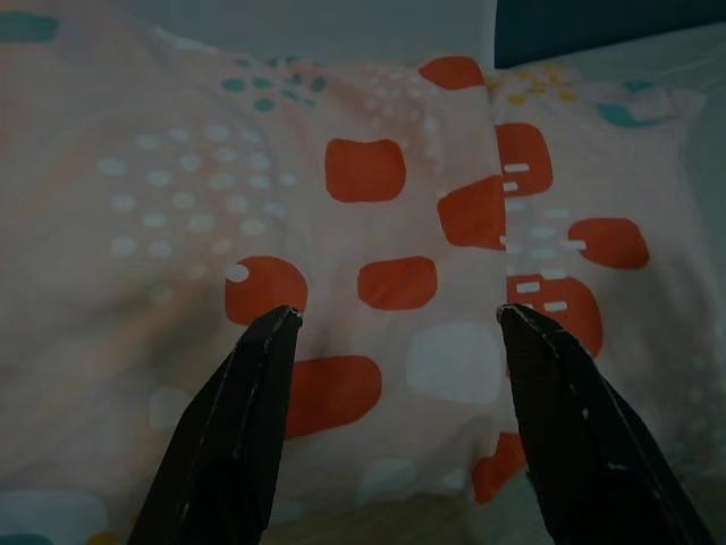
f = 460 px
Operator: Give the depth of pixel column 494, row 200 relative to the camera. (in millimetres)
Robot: 290 millimetres.
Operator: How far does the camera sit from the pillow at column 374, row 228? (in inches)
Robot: 11.5 inches.
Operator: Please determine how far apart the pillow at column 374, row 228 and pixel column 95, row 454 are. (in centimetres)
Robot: 19.6 centimetres.
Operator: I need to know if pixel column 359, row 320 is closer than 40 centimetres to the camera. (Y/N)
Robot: Y.
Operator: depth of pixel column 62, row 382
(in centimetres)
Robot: 23.3 centimetres.
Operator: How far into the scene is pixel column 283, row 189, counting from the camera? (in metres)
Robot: 0.297 metres.
